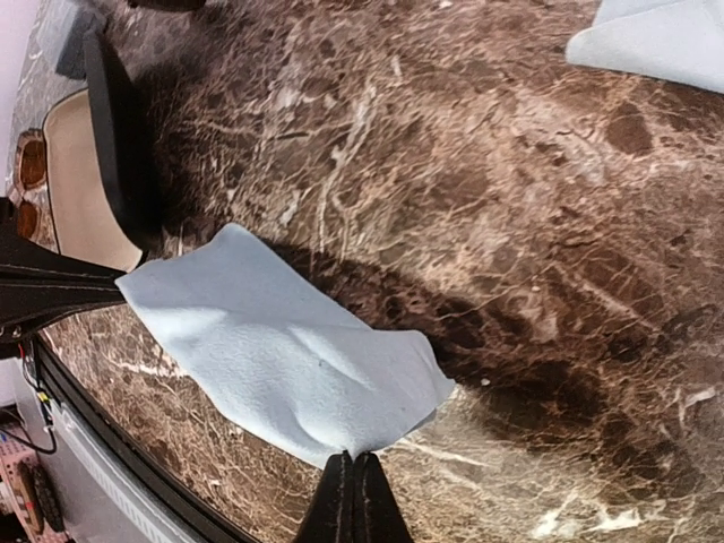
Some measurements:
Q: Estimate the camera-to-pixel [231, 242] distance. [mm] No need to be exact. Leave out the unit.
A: 165
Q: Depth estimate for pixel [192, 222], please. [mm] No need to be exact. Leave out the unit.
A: 192
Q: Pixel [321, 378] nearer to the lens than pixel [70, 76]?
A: yep
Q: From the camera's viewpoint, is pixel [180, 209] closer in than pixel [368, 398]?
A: nope
